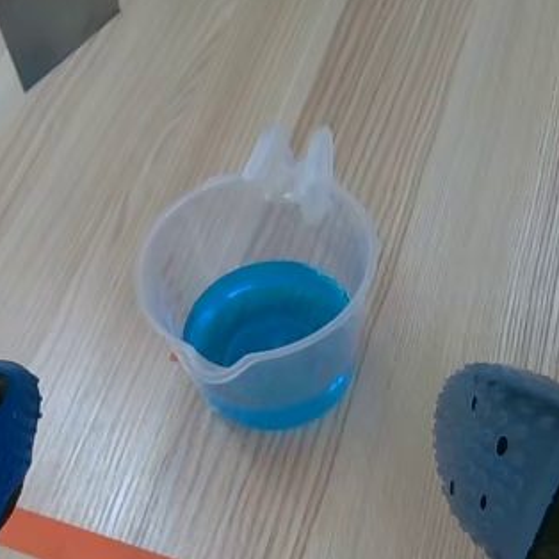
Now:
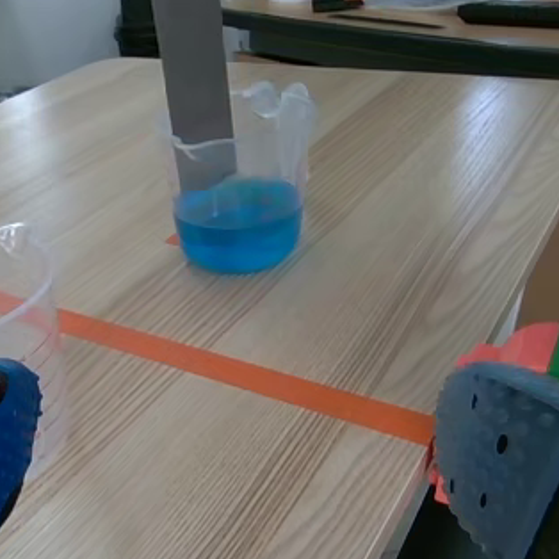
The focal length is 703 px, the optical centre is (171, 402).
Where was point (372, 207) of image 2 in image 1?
[427, 233]
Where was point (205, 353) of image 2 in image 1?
out of view
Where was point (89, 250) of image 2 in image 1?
[79, 389]
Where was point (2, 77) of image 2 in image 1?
out of view
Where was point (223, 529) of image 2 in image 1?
out of view
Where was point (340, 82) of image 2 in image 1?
out of view
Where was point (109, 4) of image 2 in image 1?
out of view
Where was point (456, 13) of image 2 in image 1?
out of view
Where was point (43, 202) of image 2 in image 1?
out of view
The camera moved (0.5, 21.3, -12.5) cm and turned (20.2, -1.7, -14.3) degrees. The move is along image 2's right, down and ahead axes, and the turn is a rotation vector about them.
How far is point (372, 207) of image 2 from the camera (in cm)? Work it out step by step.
In image 1: (427, 233)
Lens distortion: small
Without the rotation = (427, 233) rotated by (-20.2, 1.7, 14.3) degrees = (452, 553)
Disparity in y = 553 - 207 = 346 px
Pixels from centre = 553 - 402 = 151 px
Depth = (focal length × move down - pixels from centre × move ahead) / disparity = (703 × 21.3 - 151 × (-12.5)) / 346 = (14973.9 - (-1887.5)) / 346 = 16861.4 / 346 = 48.7 cm
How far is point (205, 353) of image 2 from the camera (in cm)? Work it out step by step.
In image 1: out of view, so can't triangulate
Depth ≈ 36.5 cm
